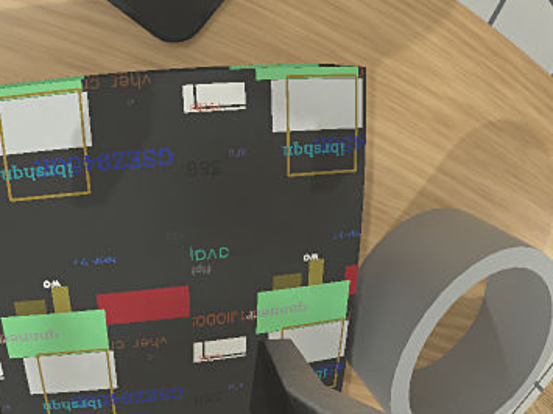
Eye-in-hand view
Is the book near x=142, y=251 further away from the camera than the point at x=410, y=271? Yes or no?
No
Estimate depth: the point at x=373, y=129.
I'd say 7.9 in.
the depth at the point at x=223, y=347?
It's about 6.7 in away.
Depth estimate for the point at x=310, y=98, please.
Depth: 6.1 in.
Of the point at x=256, y=282 and the point at x=27, y=134, which sits deeper in the scene?
That would be the point at x=256, y=282.
how far the point at x=27, y=134 from the book near x=142, y=251
roughly 1.9 in
